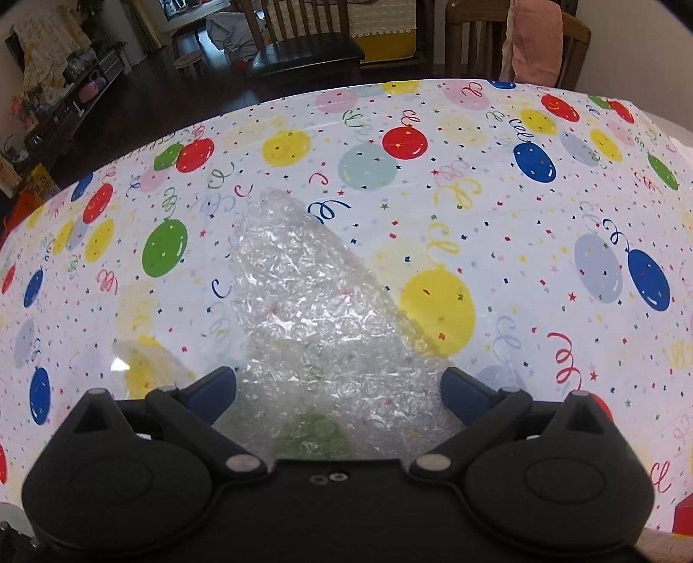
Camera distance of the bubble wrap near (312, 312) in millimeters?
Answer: 170 mm
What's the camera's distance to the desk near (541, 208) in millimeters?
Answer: 182 mm
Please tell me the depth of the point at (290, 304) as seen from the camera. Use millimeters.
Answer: 172 mm
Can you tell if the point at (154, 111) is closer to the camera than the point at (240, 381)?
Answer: no
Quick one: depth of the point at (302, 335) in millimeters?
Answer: 164 mm
